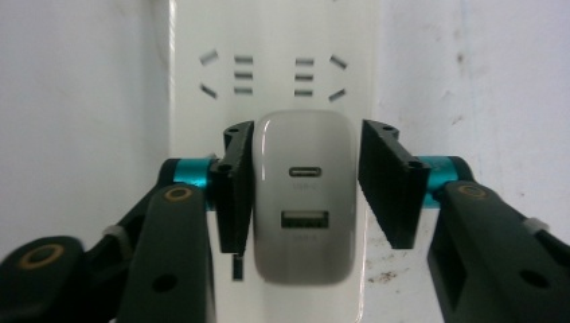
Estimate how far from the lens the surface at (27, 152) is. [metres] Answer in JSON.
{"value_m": 0.150}
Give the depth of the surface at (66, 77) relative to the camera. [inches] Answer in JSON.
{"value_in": 5.8}
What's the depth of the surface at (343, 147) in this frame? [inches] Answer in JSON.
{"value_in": 3.3}
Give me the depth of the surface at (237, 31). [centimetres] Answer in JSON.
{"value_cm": 12.0}
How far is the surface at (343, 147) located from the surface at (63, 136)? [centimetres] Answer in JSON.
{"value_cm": 14.7}
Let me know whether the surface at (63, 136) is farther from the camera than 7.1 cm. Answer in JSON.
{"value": true}
